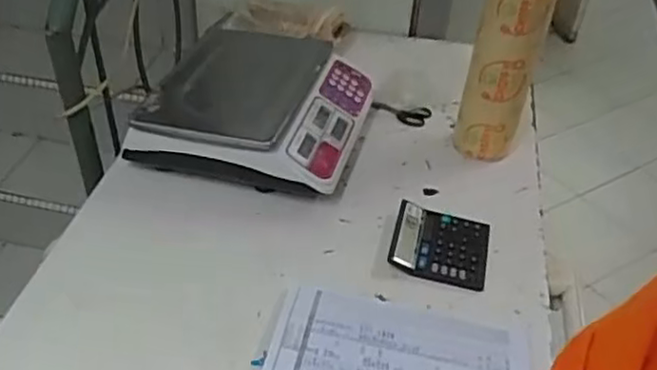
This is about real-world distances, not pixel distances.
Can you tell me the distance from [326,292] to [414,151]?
0.37 metres

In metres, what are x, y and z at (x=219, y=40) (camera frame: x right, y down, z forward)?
(-0.180, -0.237, 1.095)

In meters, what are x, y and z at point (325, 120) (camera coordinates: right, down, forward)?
(-0.006, -0.101, 1.060)

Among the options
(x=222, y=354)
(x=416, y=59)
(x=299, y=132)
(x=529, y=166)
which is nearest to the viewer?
(x=222, y=354)

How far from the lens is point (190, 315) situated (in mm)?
833

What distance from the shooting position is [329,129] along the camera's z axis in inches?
41.52

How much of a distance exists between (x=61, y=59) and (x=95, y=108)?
20.0cm

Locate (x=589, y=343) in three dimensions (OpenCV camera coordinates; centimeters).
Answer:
(13.6, 8.3, 36.7)

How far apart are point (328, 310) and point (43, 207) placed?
3.506 ft

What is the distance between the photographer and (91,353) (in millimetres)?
767

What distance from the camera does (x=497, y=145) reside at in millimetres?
1114

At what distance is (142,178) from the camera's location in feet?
3.26

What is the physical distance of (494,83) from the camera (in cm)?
105.1

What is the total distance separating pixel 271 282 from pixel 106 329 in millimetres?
220

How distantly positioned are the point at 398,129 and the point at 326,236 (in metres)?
0.31

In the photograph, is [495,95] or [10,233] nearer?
[495,95]

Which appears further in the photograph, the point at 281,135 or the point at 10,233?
the point at 10,233

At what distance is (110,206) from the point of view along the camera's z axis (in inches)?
37.49

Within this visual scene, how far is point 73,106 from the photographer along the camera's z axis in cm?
103.0

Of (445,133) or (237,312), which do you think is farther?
(445,133)

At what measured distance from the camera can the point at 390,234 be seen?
95.5cm

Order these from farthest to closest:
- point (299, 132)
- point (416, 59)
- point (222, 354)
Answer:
point (416, 59) > point (299, 132) > point (222, 354)

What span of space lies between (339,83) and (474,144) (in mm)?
242
